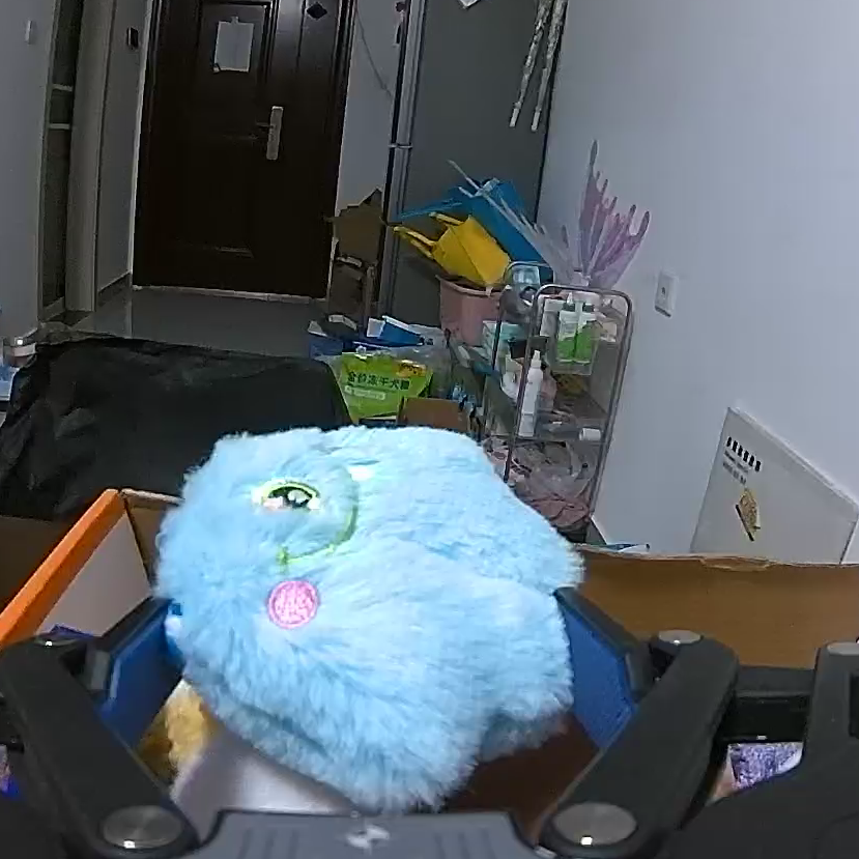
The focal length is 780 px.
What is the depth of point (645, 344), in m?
1.738
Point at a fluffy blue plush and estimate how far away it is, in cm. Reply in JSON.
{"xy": [418, 657], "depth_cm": 11.8}
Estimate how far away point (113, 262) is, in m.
4.176
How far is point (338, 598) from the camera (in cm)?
12.4
